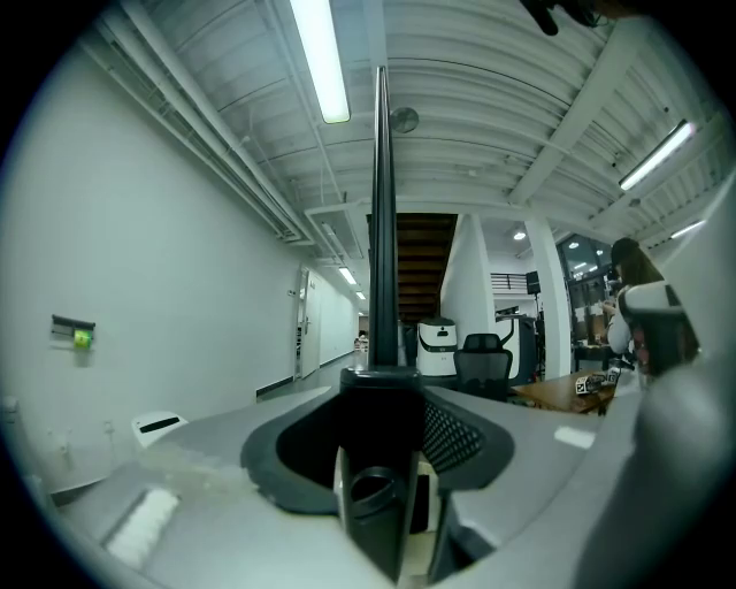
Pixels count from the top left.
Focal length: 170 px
- Say whether pixel (530, 278) is located less than 100 centimetres from the camera that shot this.
(1) No
(2) Yes
- 1
- Please determine how far apart pixel (530, 278) and pixel (232, 347) are.
(1) 1220 centimetres
(2) 712 centimetres
(3) 415 centimetres
- 3
- Say how far pixel (330, 222) is from pixel (441, 382).
(1) 263 centimetres
(2) 131 centimetres
- 1
- How far apart, point to point, are pixel (276, 281) and pixel (342, 213)?
(1) 139 centimetres
(2) 225 centimetres
(3) 590 centimetres
(4) 365 centimetres
- 1
- Depth to pixel (232, 347), please.
(1) 37 centimetres
(2) 159 centimetres
(3) 76 centimetres
- 2
- Camera-to-pixel (330, 222) range?
(1) 111 centimetres
(2) 240 centimetres
(3) 51 centimetres
(4) 519 centimetres
- 2
- Which is the far one, pixel (342, 213) or pixel (329, 326)?
(1) pixel (329, 326)
(2) pixel (342, 213)
- 1
- So which is further, pixel (441, 382) or pixel (276, 281)?
(1) pixel (441, 382)
(2) pixel (276, 281)
- 2
